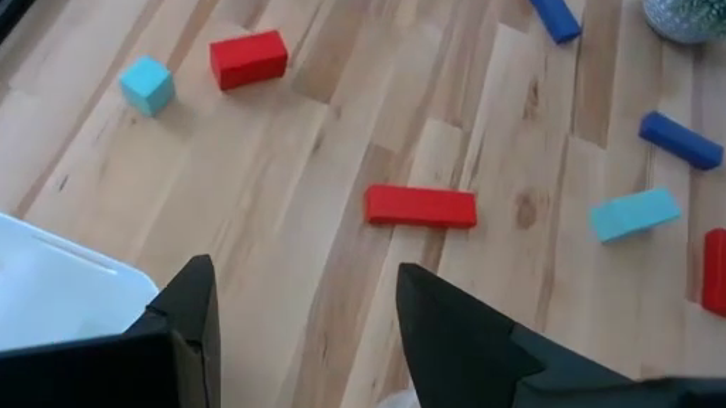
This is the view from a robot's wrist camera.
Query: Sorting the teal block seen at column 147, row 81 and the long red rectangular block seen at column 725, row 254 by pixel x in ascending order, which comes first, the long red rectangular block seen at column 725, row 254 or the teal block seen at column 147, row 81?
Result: the teal block
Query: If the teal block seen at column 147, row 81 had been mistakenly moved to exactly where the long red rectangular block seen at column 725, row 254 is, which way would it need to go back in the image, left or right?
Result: left
